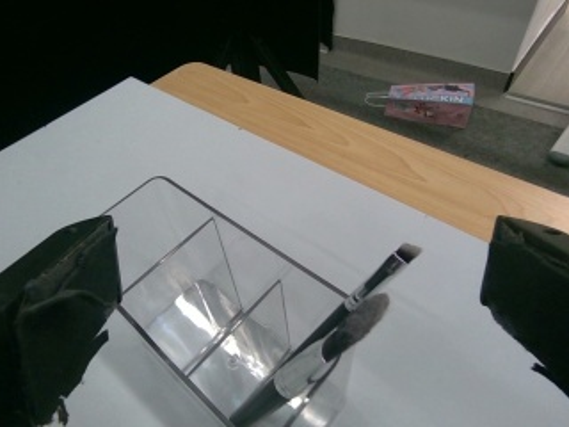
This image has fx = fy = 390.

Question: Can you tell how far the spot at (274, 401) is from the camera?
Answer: 15.5 cm.

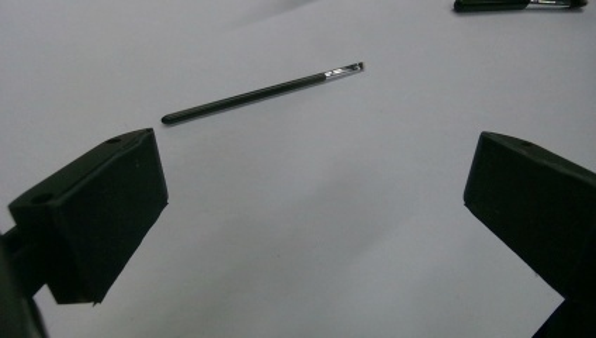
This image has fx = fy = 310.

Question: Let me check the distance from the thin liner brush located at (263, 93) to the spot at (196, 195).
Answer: 8.4 cm.

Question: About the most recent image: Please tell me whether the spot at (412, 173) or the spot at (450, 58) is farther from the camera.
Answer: The spot at (450, 58).

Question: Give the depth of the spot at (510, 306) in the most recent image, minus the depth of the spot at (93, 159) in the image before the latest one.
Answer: -22.3 cm.

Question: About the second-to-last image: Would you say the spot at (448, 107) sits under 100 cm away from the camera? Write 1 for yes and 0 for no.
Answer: 0

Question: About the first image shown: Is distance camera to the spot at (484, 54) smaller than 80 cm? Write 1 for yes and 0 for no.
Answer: 0

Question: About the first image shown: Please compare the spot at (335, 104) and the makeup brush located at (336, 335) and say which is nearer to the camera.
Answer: The makeup brush located at (336, 335).

